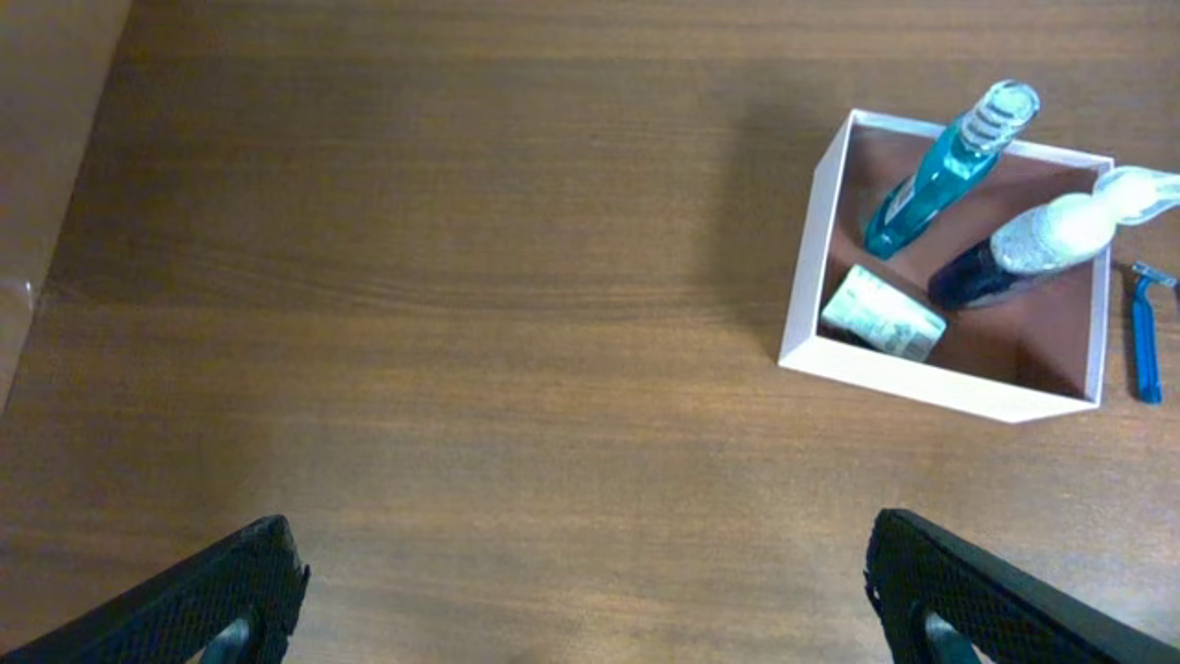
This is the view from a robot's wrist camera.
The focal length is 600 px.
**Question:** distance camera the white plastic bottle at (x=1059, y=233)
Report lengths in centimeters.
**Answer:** 39.3 cm

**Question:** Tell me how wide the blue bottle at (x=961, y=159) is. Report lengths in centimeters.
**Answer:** 3.7 cm

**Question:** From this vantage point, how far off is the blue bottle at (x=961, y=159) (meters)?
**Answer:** 0.398 m

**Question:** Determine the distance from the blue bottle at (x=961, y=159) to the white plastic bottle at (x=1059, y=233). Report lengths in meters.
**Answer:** 0.080 m

